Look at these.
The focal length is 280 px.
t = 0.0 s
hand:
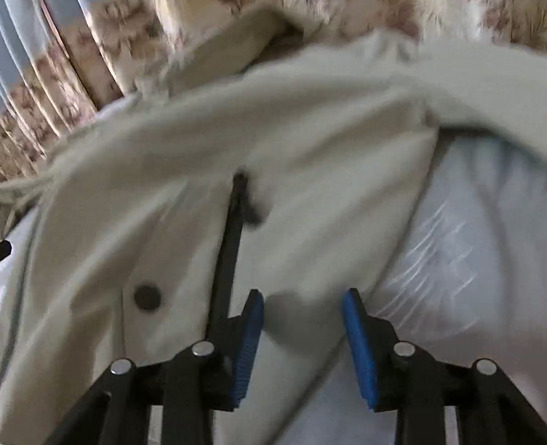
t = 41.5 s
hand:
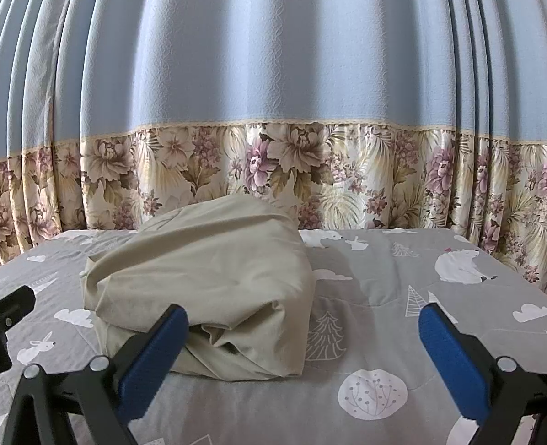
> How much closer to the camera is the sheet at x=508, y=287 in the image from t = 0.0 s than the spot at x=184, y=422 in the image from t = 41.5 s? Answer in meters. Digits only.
0.077
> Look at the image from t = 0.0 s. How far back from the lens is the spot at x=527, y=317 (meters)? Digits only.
0.077
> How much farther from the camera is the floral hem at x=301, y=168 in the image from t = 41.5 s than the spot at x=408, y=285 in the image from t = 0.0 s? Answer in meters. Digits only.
0.572
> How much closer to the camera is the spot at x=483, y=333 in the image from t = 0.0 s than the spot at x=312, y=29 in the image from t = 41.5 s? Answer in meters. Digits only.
0.494
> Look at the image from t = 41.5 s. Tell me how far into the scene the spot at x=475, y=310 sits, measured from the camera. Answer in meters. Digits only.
0.269
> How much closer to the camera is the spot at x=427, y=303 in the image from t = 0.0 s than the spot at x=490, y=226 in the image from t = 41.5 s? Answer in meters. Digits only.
0.501
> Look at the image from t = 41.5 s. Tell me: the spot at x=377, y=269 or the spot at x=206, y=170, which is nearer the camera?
spot at x=377, y=269
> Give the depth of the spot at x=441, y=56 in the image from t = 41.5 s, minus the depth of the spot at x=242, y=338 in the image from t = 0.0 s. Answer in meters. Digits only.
0.419
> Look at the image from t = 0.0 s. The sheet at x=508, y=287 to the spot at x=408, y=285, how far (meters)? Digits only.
0.048
